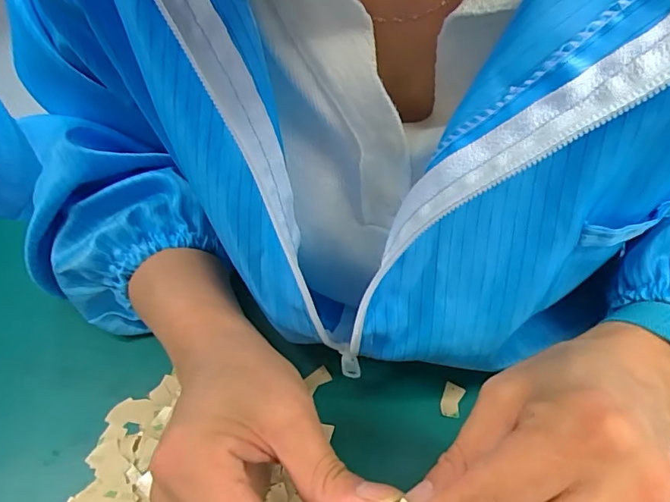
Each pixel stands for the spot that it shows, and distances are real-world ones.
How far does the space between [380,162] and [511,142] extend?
71mm

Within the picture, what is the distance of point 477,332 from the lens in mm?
216

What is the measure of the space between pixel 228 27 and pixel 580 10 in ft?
0.367

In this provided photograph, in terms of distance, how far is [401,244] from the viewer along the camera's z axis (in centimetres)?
16.7

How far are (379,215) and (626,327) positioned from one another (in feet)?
0.386

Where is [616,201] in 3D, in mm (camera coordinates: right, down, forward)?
(114, -20, 188)

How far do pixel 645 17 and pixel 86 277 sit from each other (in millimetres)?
292

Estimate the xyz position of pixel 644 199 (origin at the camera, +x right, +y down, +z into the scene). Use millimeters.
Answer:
(126, -21, 189)

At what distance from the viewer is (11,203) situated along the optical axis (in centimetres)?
55.5

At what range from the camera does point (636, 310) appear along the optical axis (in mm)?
211

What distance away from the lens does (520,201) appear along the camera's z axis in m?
0.188

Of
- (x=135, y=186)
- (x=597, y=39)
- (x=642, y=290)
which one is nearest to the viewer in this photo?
(x=597, y=39)

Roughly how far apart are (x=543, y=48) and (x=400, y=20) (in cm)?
6.6

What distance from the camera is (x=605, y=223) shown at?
191 mm

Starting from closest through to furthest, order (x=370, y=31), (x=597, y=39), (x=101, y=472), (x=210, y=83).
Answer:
(x=597, y=39) → (x=210, y=83) → (x=370, y=31) → (x=101, y=472)

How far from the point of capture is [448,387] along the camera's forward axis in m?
0.276

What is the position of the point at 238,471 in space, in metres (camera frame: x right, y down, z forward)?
(-0.033, 0.076, 0.164)

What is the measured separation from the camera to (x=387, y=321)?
208 millimetres

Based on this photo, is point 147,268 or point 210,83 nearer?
point 210,83

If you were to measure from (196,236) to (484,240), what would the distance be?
17.6cm

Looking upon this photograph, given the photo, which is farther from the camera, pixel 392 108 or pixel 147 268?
pixel 147 268

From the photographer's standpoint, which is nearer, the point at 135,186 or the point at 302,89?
the point at 302,89

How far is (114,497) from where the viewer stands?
24.6cm
